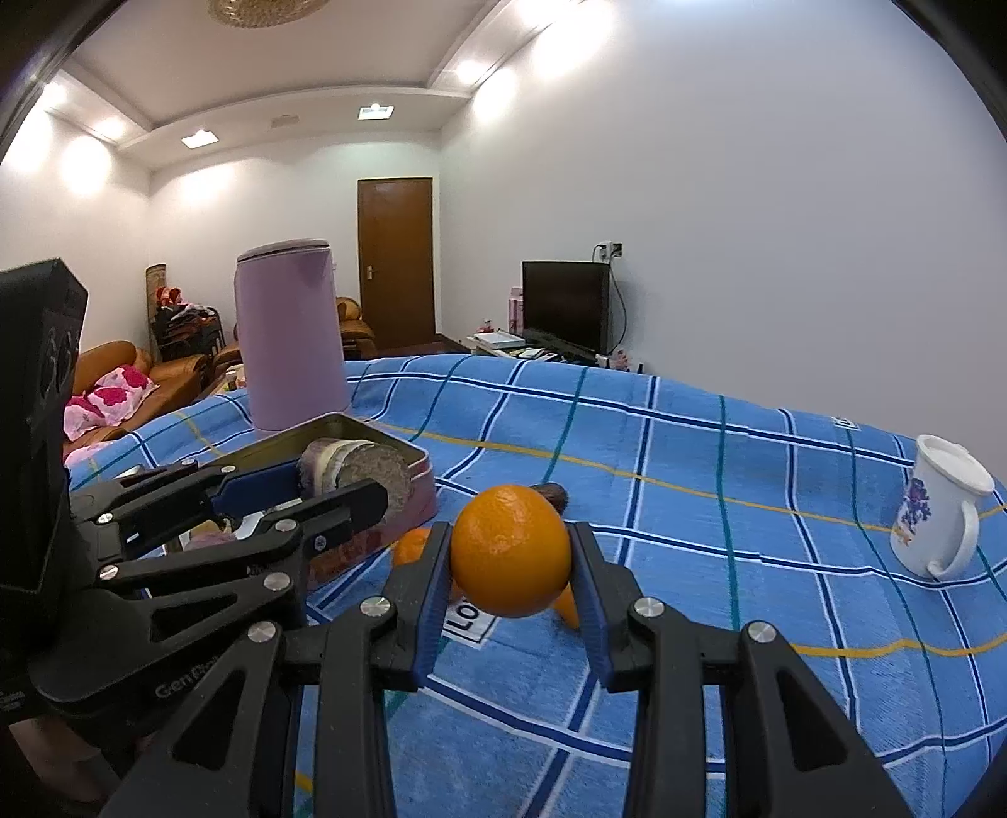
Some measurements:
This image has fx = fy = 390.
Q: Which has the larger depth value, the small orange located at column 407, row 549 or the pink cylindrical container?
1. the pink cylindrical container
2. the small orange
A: 1.
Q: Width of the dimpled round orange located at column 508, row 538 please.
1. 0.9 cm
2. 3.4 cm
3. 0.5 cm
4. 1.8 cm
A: 2.
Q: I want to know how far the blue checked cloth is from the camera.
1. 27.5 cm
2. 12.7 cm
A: 1.
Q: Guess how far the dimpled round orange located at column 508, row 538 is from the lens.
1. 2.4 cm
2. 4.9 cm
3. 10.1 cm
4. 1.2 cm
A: 3.
